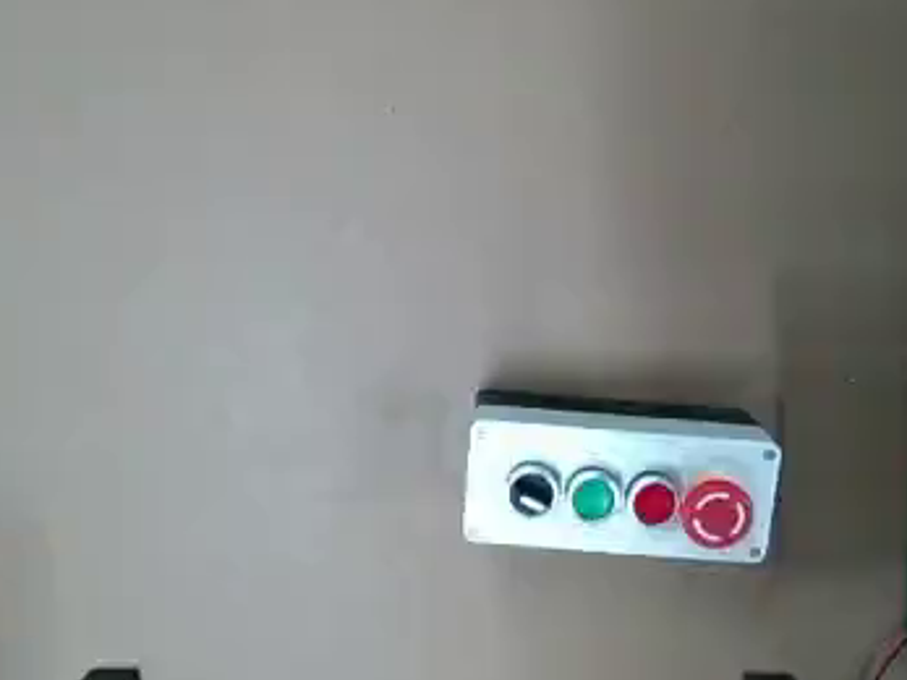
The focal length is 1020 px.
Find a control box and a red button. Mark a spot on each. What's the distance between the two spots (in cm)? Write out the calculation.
Control box: pixel (565, 474), depth ≈ 55.3 cm
Red button: pixel (717, 513), depth ≈ 54.2 cm
Offset in the image plane ≈ 8.3 cm
Depth offset = 55.3 − 54.2 = 1.1 cm
Straight-line distance = √(offset in the image plane² + depth offset²) = √(8.3² + 1.1²) = 8.4 cm
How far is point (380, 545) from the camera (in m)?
0.636
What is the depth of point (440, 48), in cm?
57.0
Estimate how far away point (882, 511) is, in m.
0.632
